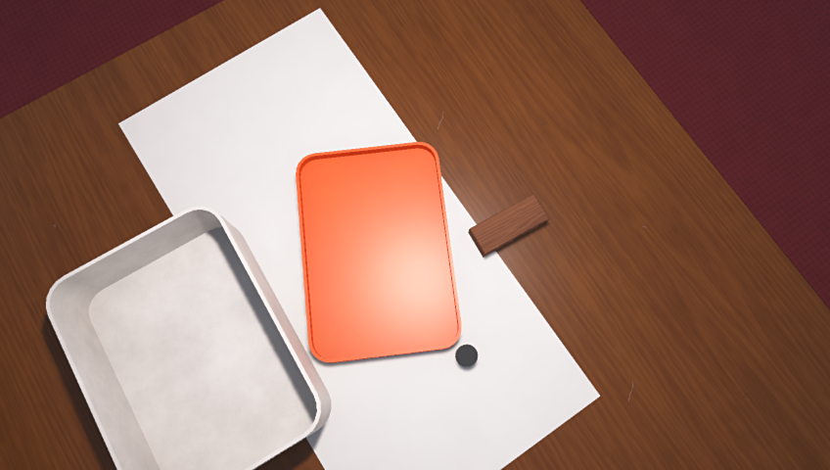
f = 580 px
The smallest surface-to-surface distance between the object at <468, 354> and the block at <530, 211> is 100 mm.
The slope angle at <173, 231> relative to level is 90 degrees.
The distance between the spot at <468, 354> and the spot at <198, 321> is 299 mm.
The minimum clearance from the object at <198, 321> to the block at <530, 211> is 223 mm.
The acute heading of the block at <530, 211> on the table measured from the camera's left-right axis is 29 degrees.
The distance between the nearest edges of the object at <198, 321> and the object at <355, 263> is 6 mm.
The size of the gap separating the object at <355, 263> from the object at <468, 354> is 6 mm.
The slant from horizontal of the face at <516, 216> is 0 degrees.
